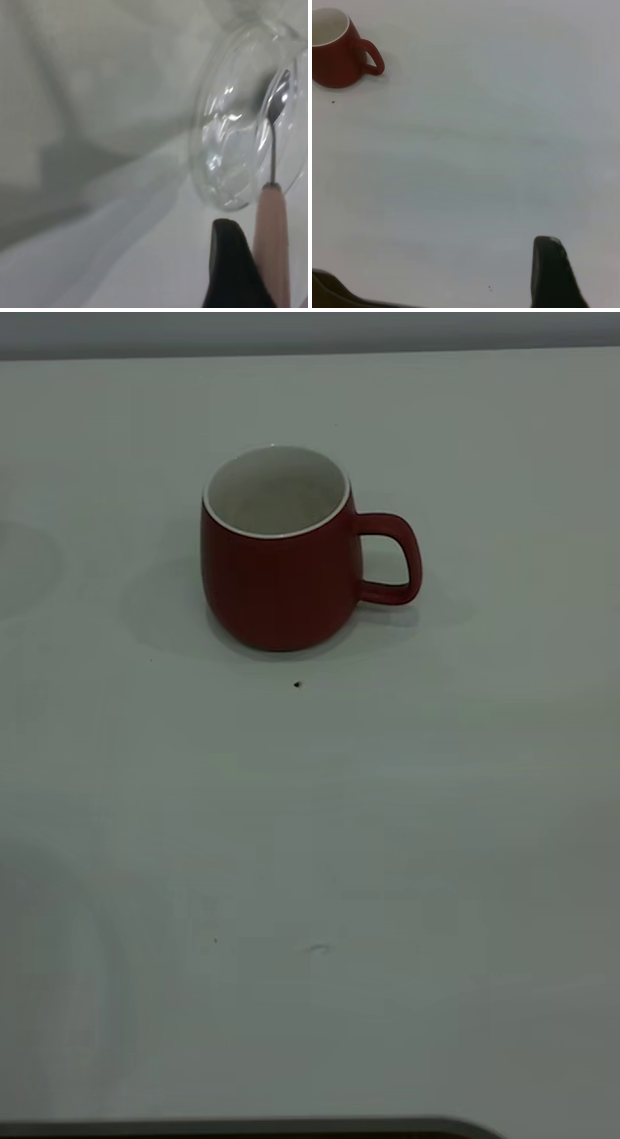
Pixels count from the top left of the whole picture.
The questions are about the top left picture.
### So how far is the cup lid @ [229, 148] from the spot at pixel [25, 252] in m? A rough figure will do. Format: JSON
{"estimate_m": 0.11}

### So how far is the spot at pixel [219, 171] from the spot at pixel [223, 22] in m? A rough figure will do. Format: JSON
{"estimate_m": 0.07}

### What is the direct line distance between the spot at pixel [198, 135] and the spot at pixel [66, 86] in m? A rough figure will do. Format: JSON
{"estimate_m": 0.07}

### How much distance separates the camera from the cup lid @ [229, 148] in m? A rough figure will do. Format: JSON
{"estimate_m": 0.19}

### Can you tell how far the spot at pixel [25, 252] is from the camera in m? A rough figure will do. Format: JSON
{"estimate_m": 0.11}

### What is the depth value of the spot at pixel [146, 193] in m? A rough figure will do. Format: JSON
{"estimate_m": 0.15}

